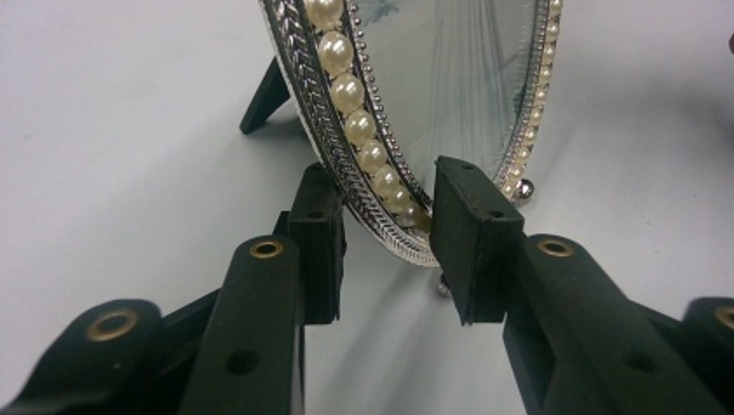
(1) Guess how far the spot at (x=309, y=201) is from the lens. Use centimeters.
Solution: Somewhere near 8.5 cm.
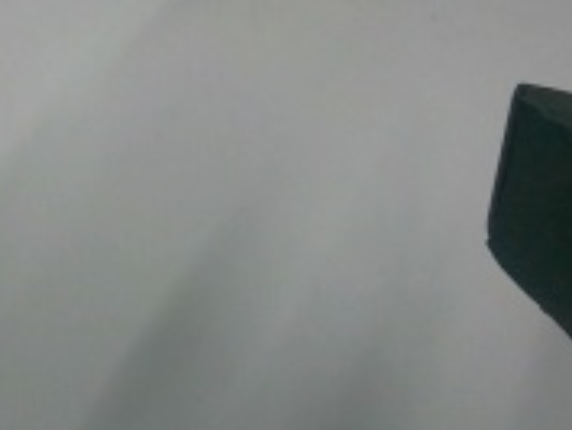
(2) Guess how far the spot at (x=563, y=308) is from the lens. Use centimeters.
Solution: Somewhere near 9.3 cm.
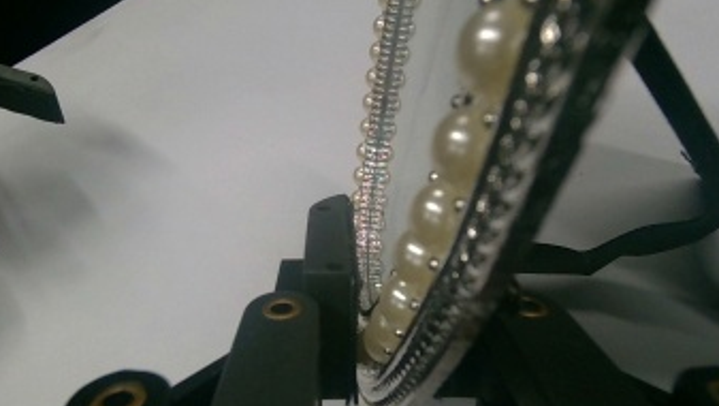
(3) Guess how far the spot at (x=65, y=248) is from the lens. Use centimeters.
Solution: Somewhere near 21.1 cm.
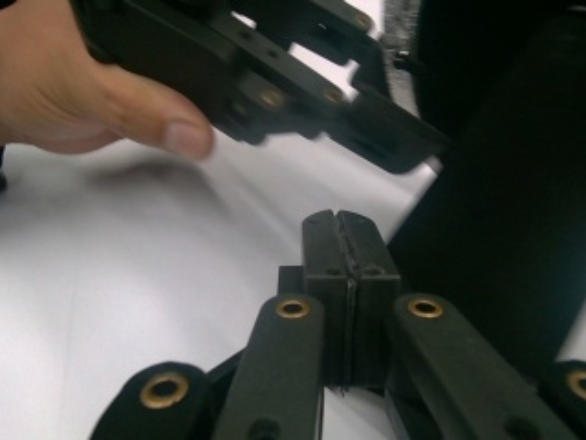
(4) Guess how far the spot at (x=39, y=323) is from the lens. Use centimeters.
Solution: Somewhere near 16.4 cm.
